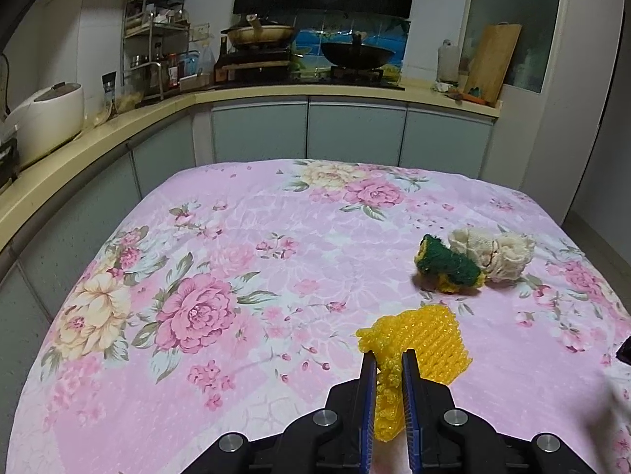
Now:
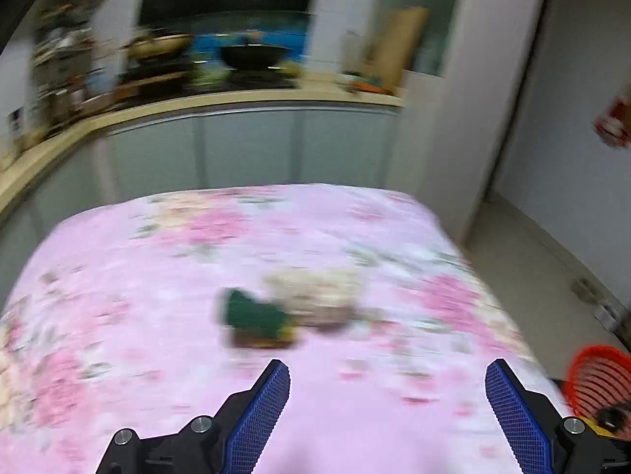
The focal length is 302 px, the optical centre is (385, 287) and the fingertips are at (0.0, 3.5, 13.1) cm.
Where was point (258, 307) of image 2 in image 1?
[456, 254]
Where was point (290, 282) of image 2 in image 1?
[479, 238]
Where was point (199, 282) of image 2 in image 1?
[370, 233]
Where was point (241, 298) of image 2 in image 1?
[441, 244]
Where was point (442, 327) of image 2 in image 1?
[583, 297]
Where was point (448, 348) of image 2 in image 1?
[591, 313]
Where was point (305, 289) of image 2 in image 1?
[492, 246]
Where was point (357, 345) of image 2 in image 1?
[526, 301]
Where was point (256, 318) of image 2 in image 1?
[457, 263]
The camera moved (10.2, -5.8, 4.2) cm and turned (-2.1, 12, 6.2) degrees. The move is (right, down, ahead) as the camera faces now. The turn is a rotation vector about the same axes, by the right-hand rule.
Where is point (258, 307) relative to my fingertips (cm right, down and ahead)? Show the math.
Match in image 1: (456, 254)
Lens distortion: too large to triangulate
Depth by eye ≈ 22.2 cm
Right of the camera ≈ -9.9 cm
Down from the camera ≈ 1.6 cm
From the fingertips = (right, down, depth) − fingertips = (-9.9, 1.6, 22.2) − (0.0, 3.5, 13.1) = (-9.9, -1.9, 9.1) cm
Between the fingers? no
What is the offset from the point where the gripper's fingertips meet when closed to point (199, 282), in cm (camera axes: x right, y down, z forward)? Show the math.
Match in image 1: (370, 233)
Lens distortion: too large to triangulate
Depth by eye ≈ 26.4 cm
Right of the camera ≈ -18.8 cm
Down from the camera ≈ -0.5 cm
From the fingertips = (right, down, depth) − fingertips = (-18.8, -0.5, 26.4) − (0.0, 3.5, 13.1) = (-18.8, -4.0, 13.3) cm
Between the fingers? no
